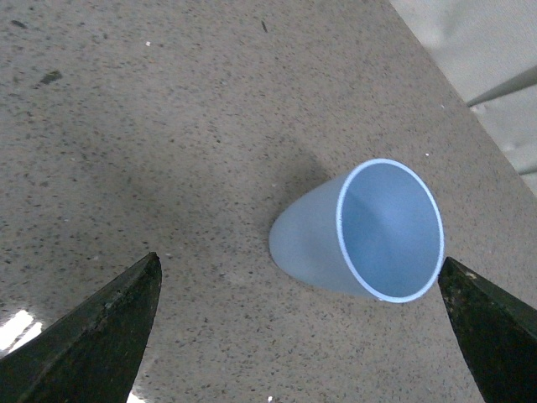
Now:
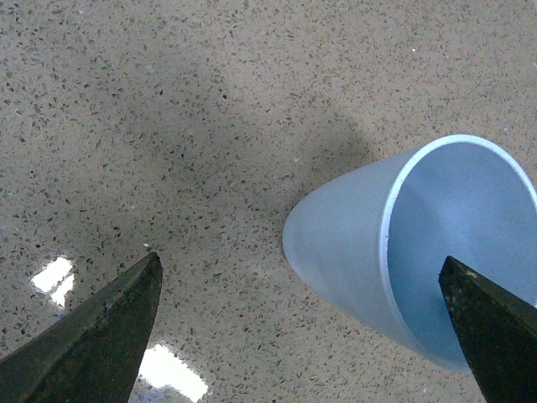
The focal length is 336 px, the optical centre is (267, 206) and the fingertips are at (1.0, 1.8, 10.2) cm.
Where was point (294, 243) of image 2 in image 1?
[280, 246]
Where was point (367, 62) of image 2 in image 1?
[319, 110]
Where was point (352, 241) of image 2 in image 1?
[321, 235]
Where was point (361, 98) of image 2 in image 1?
[317, 137]
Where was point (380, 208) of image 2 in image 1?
[334, 214]
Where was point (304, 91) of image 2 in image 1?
[276, 134]
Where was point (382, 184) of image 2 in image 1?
[332, 196]
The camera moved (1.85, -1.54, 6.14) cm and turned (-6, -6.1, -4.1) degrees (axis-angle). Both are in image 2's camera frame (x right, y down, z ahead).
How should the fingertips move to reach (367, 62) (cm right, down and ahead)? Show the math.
Same point in image 1: (319, 110)
Lens distortion: small, but the shift is too small to rely on once the turn is undone
Depth by eye ~ 23.1 cm
Right of the camera = (x - centre x) * depth / focal length = (367 - 267) * 23.1 / 336 = 6.9 cm
Down from the camera = (y - centre y) * depth / focal length = (62 - 206) * 23.1 / 336 = -9.9 cm
From the fingertips = (right, down, depth) - fingertips = (6.9, -9.9, 23.1) - (1.0, 1.8, 10.2) = (5.9, -11.7, 12.9) cm
Would closing now pinch that exact spot? no
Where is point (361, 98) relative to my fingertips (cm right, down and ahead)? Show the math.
Same point in image 1: (317, 137)
Lens distortion: small
With the camera's turn undone = (317, 137) rotated by (6, 6.1, 4.1) degrees = (363, 103)
Parallax in y = 103 - 98 = 5 px, too small to triangulate
Depth by eye ~ 22.6 cm
Right of the camera = (x - centre x) * depth / focal length = (361 - 267) * 22.6 / 336 = 6.3 cm
Down from the camera = (y - centre y) * depth / focal length = (98 - 206) * 22.6 / 336 = -7.3 cm
From the fingertips = (right, down, depth) - fingertips = (6.3, -7.3, 22.6) - (1.0, 1.8, 10.2) = (5.3, -9.1, 12.4) cm
Would closing now pinch that exact spot? no
